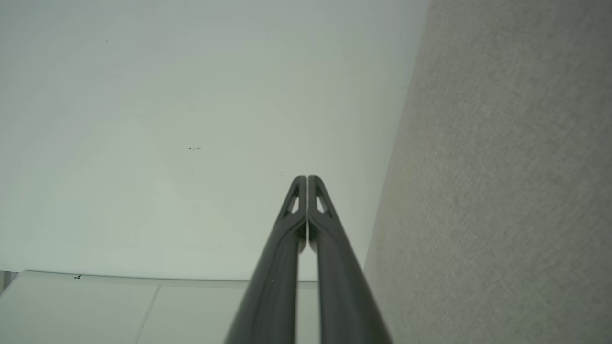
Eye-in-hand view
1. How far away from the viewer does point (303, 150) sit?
It's 649 mm away.
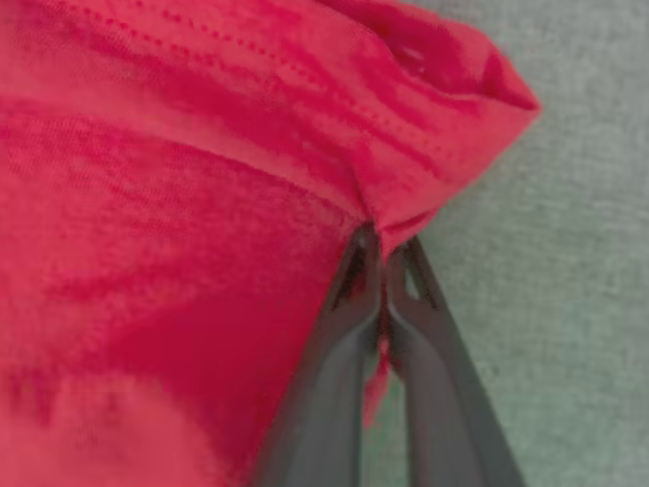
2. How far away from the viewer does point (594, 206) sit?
It's 102 mm away.
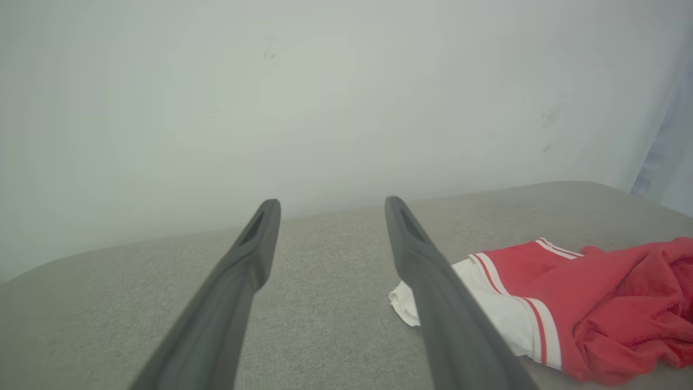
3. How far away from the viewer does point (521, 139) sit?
It's 715 mm away.
